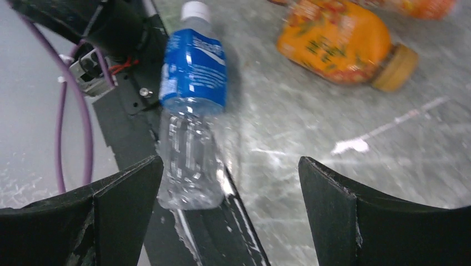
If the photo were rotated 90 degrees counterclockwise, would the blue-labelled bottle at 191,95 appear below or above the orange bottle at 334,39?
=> Below.
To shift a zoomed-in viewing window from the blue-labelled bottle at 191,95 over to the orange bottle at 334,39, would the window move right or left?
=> Right.
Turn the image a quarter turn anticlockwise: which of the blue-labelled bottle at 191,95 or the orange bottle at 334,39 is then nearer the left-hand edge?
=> The orange bottle.
